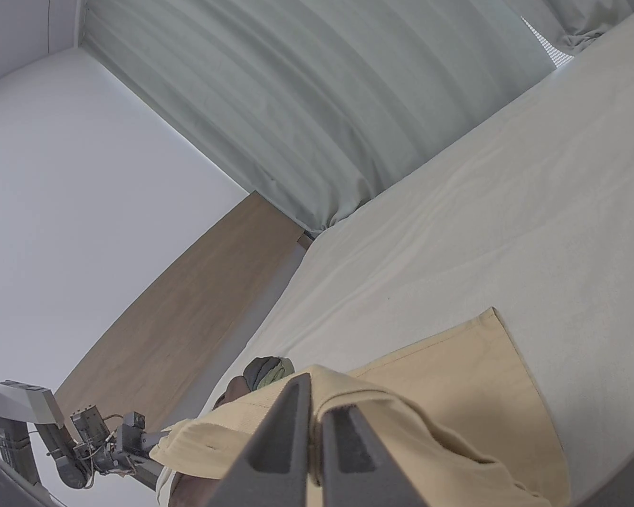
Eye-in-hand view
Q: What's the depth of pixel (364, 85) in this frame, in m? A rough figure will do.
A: 0.85m
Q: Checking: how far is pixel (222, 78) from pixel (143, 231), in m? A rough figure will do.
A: 0.85m
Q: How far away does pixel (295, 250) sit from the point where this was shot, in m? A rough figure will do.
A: 1.42m
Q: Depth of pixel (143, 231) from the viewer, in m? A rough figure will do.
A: 1.03m
